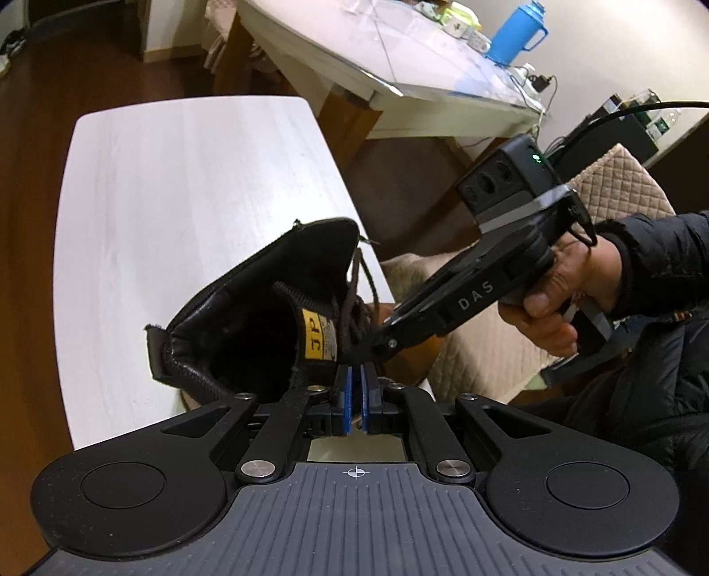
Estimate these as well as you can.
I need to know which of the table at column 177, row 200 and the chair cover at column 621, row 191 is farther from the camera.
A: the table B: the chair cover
B
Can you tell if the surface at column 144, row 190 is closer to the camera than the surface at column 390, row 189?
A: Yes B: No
A
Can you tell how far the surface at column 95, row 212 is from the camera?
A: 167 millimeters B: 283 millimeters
B
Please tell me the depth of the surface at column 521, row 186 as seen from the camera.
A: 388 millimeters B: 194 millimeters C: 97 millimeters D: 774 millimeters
B
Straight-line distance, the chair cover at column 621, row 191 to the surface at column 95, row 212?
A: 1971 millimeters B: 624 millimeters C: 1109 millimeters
C
